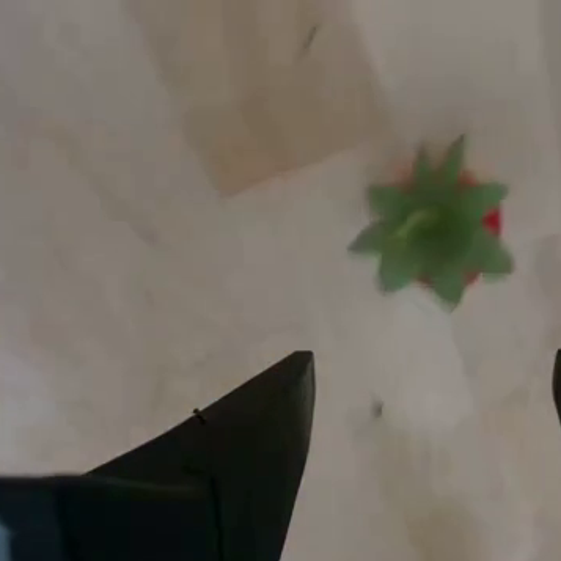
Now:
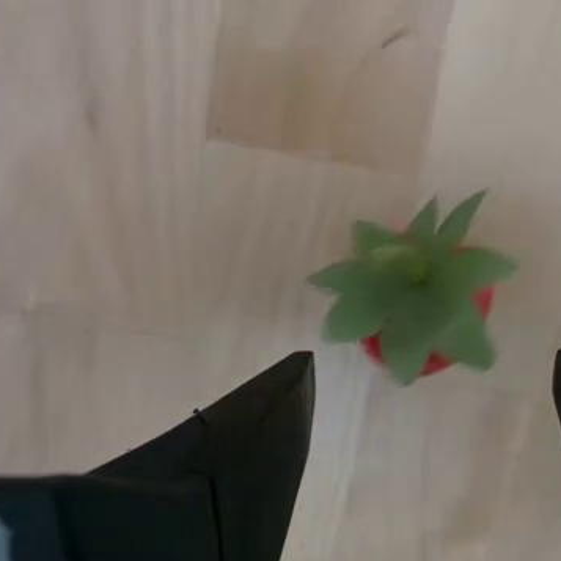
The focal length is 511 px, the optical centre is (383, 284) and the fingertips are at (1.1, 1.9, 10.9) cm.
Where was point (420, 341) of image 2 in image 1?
[453, 267]
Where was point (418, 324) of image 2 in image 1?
[447, 257]
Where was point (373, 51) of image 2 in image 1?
[300, 53]
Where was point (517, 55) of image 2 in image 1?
out of view
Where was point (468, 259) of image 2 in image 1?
[470, 195]
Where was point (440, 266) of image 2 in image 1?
[450, 206]
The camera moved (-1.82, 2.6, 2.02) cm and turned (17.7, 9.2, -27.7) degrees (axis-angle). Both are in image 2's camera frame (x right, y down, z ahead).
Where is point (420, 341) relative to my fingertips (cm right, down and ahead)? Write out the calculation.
Same point in image 1: (453, 267)
Lens distortion: small
Corrected for the turn = (453, 267) rotated by (-17.7, -9.2, 27.7) degrees = (335, 438)
Shift in y = 438 − 341 = 97 px
Pixels from centre = 438 − 284 = 154 px
Depth = (focal length × move down − pixels from centre × move ahead) / shift = (511 × 2.6 − 154 × 2.02) / 97 = (1328.6 − 311.08) / 97 = 1017.52 / 97 = 10.5 cm
Right of the camera = (x − centre x) × depth / focal length = (420 − 383) × 10.5 / 511 = 0.8 cm
Down from the camera = (y − centre y) × depth / focal length = (341 − 284) × 10.5 / 511 = 1.2 cm
Offset = (right, down, depth) − fingertips = (0.8, 1.2, 10.5) − (1.1, 1.9, 10.9) = (-0.3, -0.7, -0.4) cm
Between the fingers? yes
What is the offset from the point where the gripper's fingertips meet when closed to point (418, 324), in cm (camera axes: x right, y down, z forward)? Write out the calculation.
Same point in image 1: (447, 257)
Lens distortion: small
Corrected for the turn = (447, 257) rotated by (-17.7, -9.2, 27.7) degrees = (335, 426)
Shift in y = 426 − 324 = 102 px
Pixels from centre = 426 − 284 = 142 px
Depth = (focal length × move down − pixels from centre × move ahead) / shift = (511 × 2.6 − 142 × 2.02) / 102 = (1328.6 − 286.84) / 102 = 1041.76 / 102 = 10.2 cm
Right of the camera = (x − centre x) × depth / focal length = (418 − 383) × 10.2 / 511 = 0.7 cm
Down from the camera = (y − centre y) × depth / focal length = (324 − 284) × 10.2 / 511 = 0.8 cm
Offset = (right, down, depth) − fingertips = (0.7, 0.8, 10.2) − (1.1, 1.9, 10.9) = (-0.4, -1.1, -0.7) cm
Between the fingers? maybe
